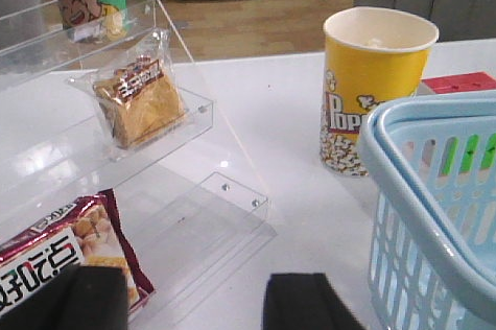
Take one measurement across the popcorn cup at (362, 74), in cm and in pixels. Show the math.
True size ≈ 19.6 cm
Edge pixels: (325, 165), (389, 9)
Size in pixels = √((389 − 325)² + (165 − 9)²) = 169 px
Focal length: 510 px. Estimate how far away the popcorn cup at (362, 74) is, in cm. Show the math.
Depth = focal length × true size / size in pixels = 510 × 19.6 / 169 = 59.1 cm
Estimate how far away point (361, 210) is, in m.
0.595
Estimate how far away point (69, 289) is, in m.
0.104
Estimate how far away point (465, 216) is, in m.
0.485
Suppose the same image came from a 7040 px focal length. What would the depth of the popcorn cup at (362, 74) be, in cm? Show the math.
Depth = focal length × true size / size in pixels = 7040 × 19.6 / 169 = 816.5 cm
